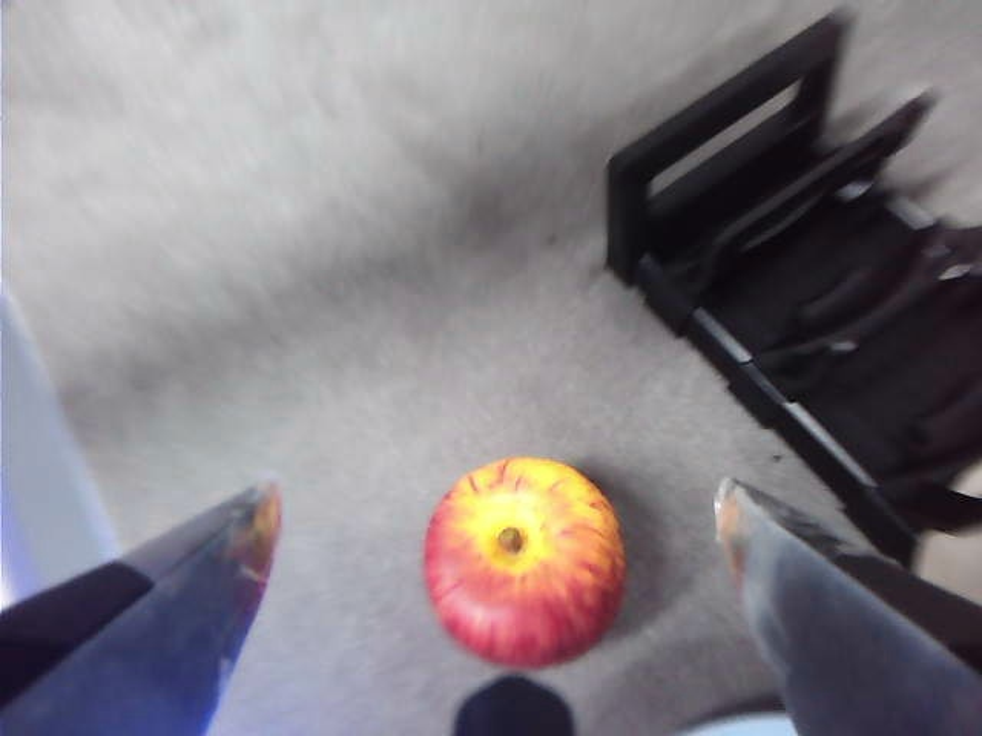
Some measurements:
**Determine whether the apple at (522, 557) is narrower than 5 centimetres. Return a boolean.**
False

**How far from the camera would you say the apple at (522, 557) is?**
22 centimetres

